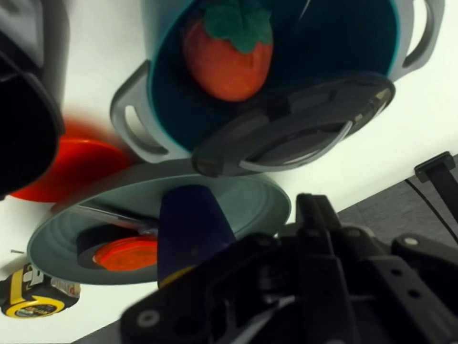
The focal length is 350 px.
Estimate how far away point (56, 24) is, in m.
0.139
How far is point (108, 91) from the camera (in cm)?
23.8
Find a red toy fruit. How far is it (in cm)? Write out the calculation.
Pixel: (228, 62)
Opposite edges: (182, 51), (273, 51)
Span in pixels = 273 - 182 = 91 px
True span: about 4.8 cm
Depth = focal length * true span / span in pixels = 350 * 4.8 / 91 = 18.5 cm
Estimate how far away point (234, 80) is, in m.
0.183
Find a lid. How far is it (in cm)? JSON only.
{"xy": [295, 123], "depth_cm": 15.6}
